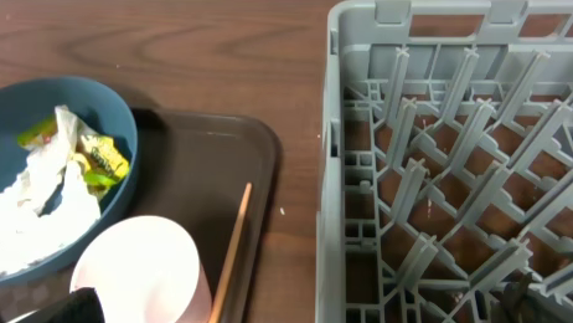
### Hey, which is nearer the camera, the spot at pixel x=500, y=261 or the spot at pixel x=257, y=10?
The spot at pixel x=500, y=261.

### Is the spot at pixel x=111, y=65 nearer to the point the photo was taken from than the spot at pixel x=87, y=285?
No.

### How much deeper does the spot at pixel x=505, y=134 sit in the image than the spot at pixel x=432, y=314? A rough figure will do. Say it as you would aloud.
Nine centimetres.

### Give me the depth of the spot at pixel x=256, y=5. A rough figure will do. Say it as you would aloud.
Fifty-one centimetres.

